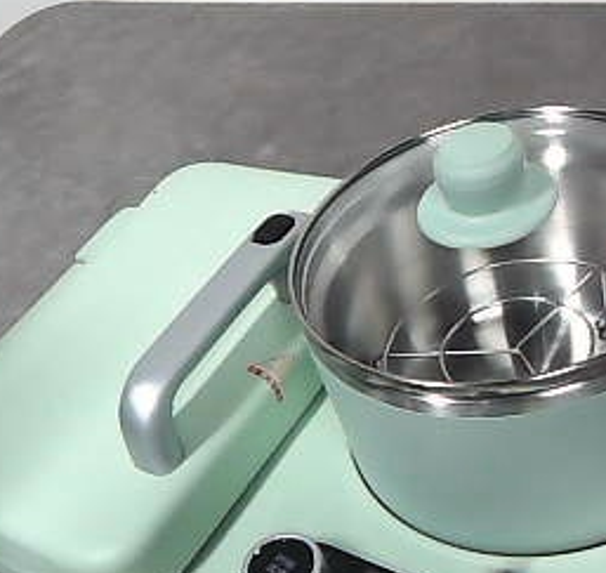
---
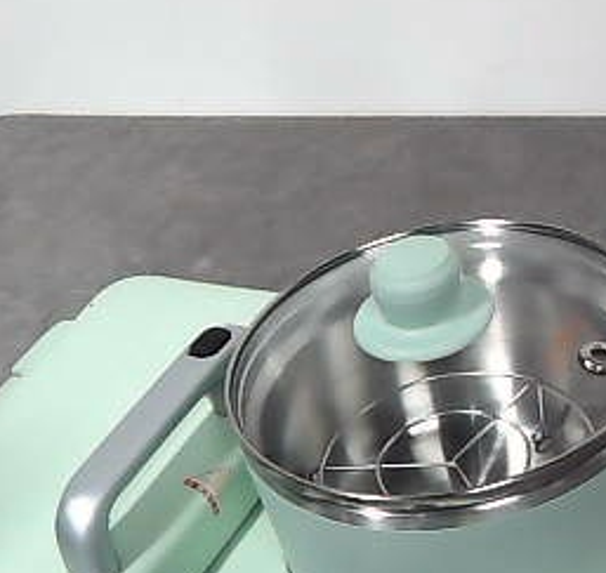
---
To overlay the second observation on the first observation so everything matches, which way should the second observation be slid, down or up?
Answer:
Up
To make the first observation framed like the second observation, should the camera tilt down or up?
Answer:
Up
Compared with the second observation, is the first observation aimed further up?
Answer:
No
